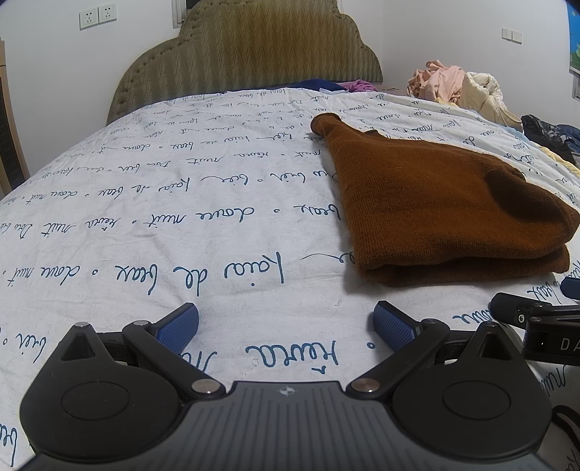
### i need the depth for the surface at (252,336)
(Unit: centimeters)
Maybe 13 cm.

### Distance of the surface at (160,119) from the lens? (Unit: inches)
19 in or so.

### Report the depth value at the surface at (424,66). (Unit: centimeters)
171 cm.

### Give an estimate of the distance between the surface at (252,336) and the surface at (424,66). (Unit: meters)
Somewhere around 2.41 m.

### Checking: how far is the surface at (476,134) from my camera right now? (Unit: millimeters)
About 422 mm.

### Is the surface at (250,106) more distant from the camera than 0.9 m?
no

